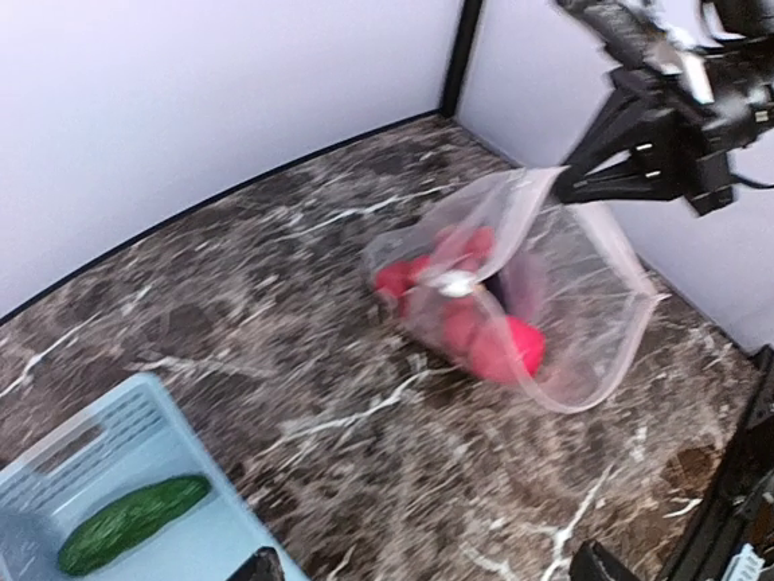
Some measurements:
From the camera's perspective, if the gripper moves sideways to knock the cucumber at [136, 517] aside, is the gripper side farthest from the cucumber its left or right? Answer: Right
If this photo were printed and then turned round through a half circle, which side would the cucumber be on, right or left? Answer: Right
